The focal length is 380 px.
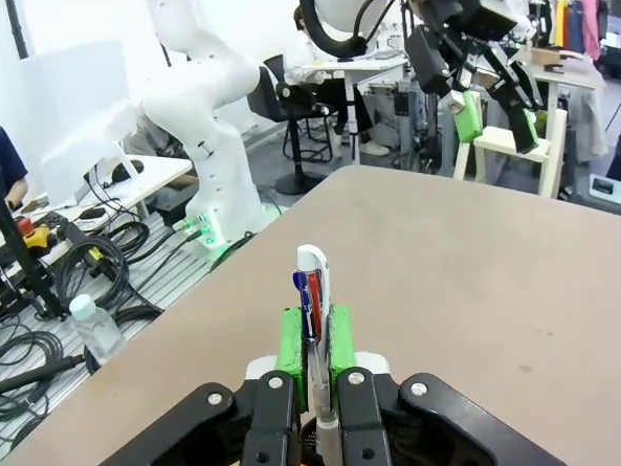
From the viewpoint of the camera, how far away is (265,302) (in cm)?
44.0

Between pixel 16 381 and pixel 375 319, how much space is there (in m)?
0.619

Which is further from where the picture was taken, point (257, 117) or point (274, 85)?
point (257, 117)

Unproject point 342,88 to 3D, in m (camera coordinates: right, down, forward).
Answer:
(0.228, -1.027, 2.558)

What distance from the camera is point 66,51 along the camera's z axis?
73.9 cm

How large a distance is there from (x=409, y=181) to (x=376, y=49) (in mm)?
2247

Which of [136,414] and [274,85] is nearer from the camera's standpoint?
[136,414]

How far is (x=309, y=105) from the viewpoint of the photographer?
248.8 cm

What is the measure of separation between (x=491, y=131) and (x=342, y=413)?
163.9 cm

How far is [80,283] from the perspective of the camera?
738 mm

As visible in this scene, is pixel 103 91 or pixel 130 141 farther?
pixel 130 141

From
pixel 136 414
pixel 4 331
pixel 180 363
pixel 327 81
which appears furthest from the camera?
pixel 327 81

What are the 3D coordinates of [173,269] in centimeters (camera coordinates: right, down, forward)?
(-28.6, 7.5, 75.4)

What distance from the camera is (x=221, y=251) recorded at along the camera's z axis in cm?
77.1

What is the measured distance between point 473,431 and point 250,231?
733mm

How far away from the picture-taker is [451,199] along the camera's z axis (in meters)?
0.585

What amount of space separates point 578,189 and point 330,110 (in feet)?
5.542

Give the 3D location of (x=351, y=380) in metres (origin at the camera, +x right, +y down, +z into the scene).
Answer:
(0.011, 0.040, 0.098)

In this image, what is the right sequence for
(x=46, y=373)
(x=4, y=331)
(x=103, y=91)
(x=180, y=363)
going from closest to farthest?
(x=180, y=363) < (x=46, y=373) < (x=4, y=331) < (x=103, y=91)

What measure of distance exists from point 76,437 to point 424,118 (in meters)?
2.445

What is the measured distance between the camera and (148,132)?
1516 millimetres

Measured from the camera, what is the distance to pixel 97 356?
21.14 inches

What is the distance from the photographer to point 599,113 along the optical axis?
230.6 centimetres
